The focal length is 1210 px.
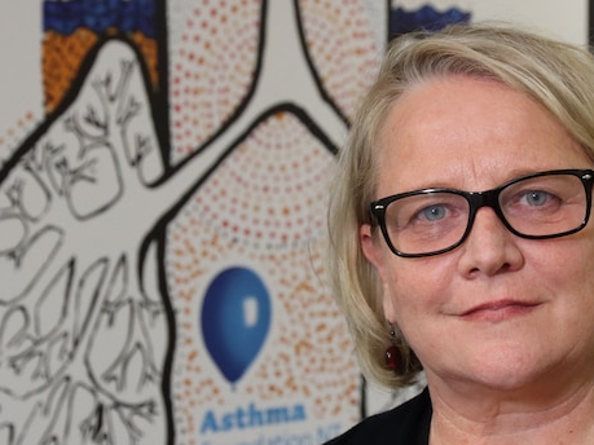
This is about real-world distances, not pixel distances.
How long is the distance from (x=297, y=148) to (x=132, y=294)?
452 millimetres

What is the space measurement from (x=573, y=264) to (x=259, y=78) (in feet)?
3.70

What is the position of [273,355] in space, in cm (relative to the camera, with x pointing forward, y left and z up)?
(245, 5, -27)

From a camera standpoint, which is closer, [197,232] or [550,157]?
[550,157]

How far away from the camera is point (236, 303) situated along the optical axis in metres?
2.40

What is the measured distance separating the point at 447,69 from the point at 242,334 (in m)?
1.04

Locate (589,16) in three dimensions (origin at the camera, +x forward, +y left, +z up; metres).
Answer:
(2.89, -0.70, 0.50)

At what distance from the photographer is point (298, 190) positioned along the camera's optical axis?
2.46 meters

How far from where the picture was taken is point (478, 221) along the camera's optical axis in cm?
138

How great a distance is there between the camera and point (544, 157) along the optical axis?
55.6 inches

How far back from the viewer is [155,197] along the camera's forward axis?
7.55ft

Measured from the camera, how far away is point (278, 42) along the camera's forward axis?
2.42m

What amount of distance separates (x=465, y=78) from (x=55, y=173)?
0.95m

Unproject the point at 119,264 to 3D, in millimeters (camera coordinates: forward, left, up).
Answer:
(2259, 324, -78)

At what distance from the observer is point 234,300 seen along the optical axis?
2.40m

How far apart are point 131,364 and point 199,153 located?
421 mm

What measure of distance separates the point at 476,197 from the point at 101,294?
40.7 inches

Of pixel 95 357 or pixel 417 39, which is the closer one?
pixel 417 39

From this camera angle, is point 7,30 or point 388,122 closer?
point 388,122

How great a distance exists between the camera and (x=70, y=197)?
221cm

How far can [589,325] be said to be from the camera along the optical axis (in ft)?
4.64
